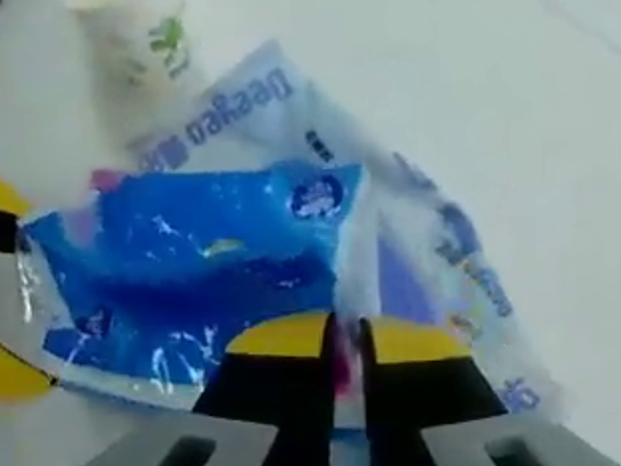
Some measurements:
the cup at (x=138, y=10) depth (cm): 18
nearest pick (point (x=118, y=12), the blue tissue pack at (x=207, y=257)): blue tissue pack at (x=207, y=257)
depth to point (x=241, y=132) (cm): 20
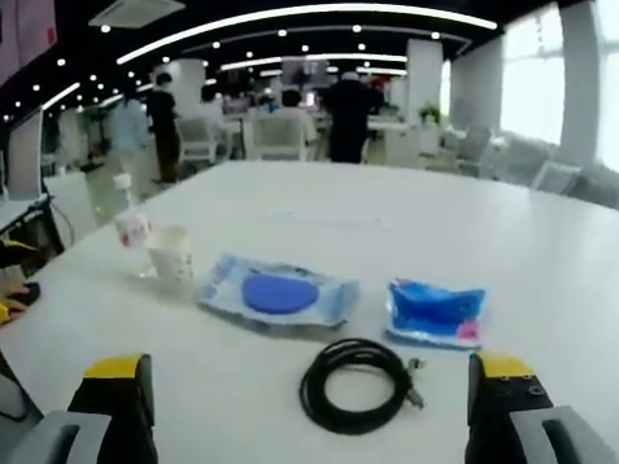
point (x=496, y=236) depth (cm): 53
nearest pick (point (x=179, y=417), point (x=467, y=95)): point (x=179, y=417)
depth to point (x=213, y=51) (cm): 481
